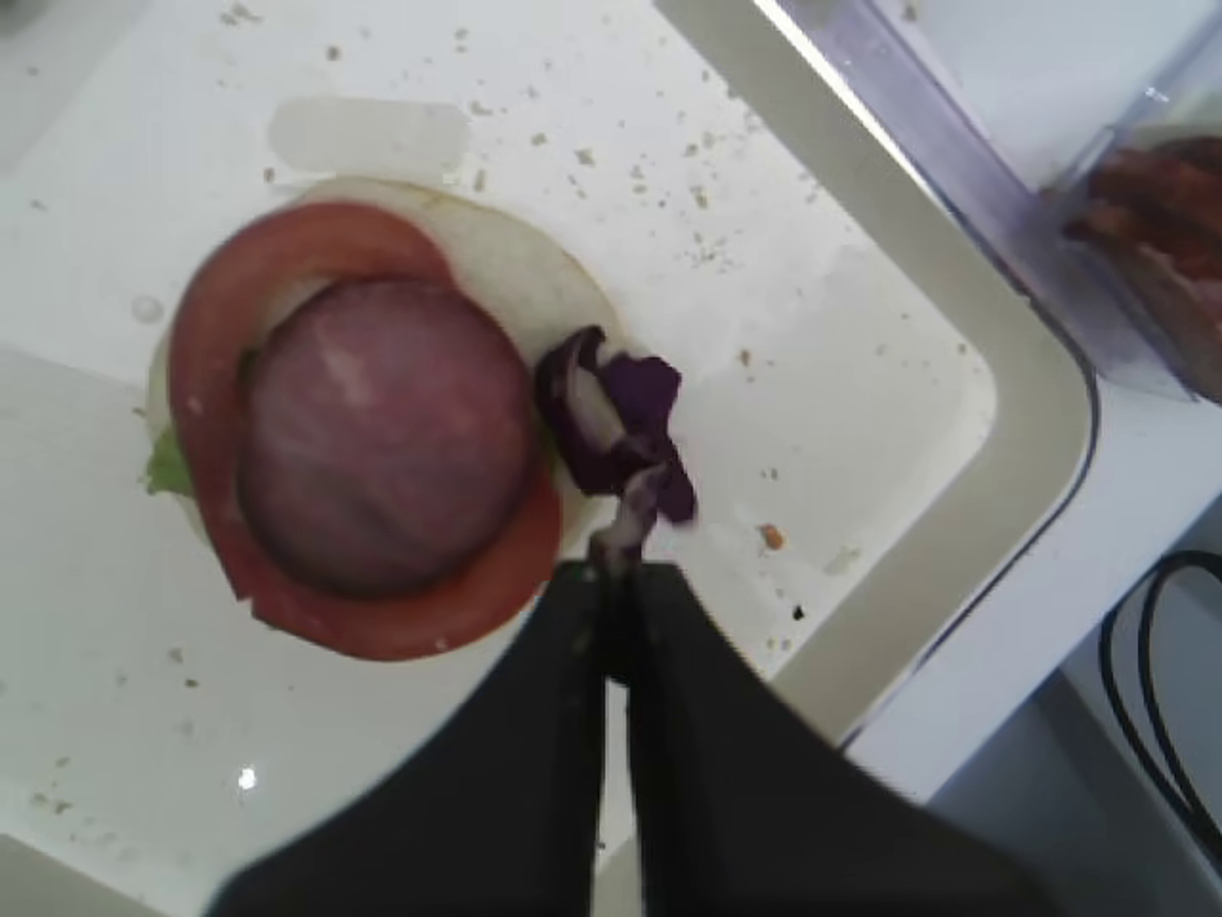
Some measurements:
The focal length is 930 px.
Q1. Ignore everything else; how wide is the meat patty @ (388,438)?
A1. roughly 53 millimeters

